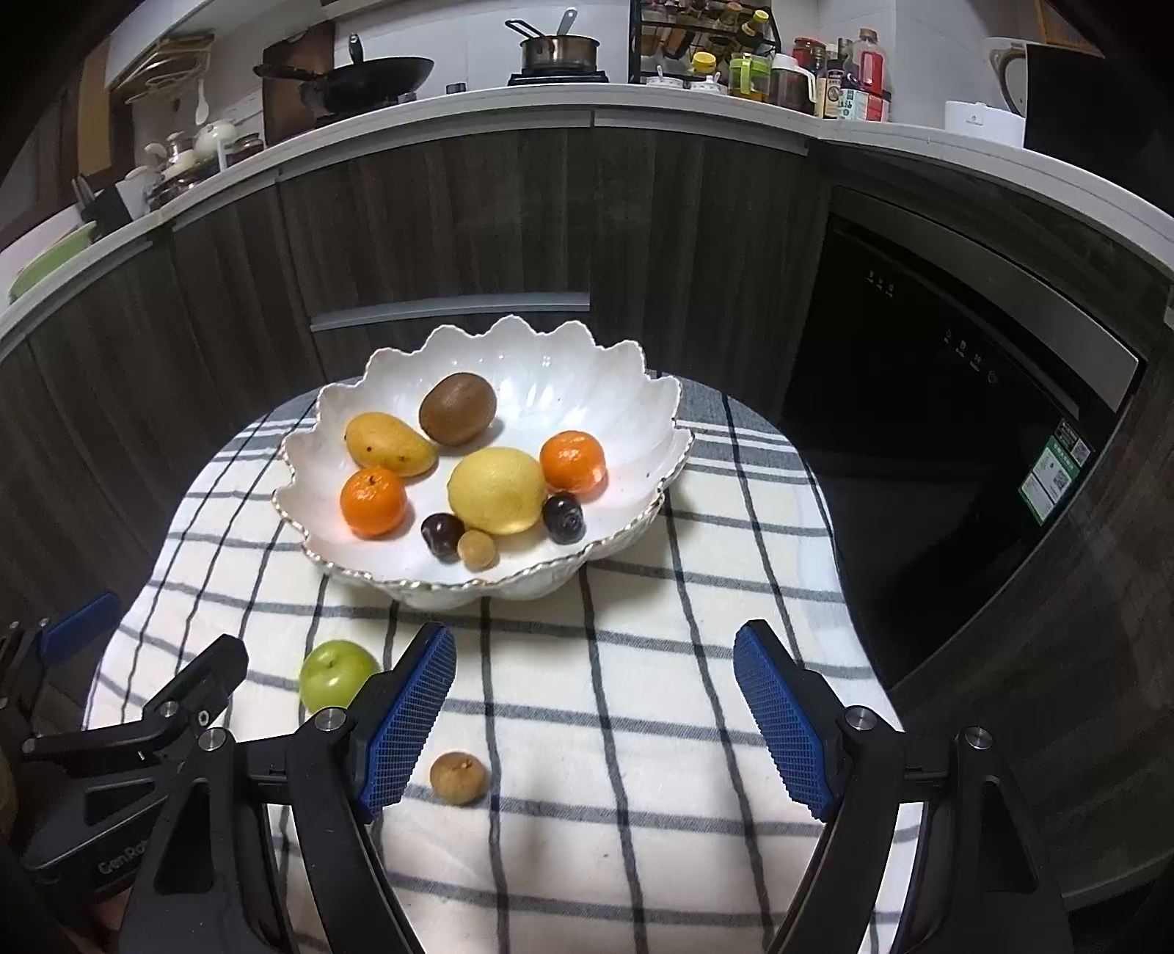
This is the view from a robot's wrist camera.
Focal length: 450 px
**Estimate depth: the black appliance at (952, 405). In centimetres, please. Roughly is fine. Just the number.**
37

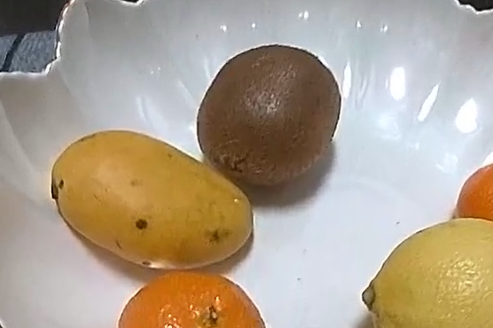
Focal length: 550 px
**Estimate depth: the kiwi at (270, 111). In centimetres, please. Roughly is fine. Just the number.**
21

